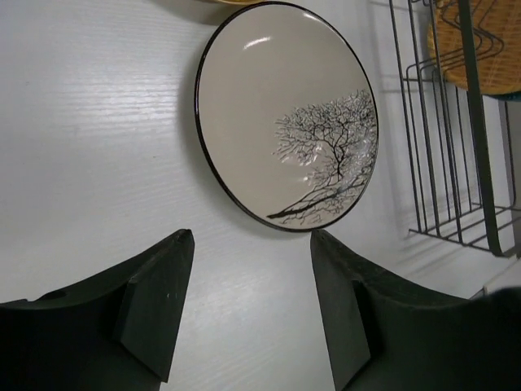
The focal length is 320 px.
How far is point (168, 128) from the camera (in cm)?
25.2
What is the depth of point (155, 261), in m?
0.102
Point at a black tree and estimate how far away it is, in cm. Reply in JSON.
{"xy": [330, 138], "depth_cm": 33.6}
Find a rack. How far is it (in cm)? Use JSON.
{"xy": [449, 159], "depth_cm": 47.3}
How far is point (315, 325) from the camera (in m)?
0.327
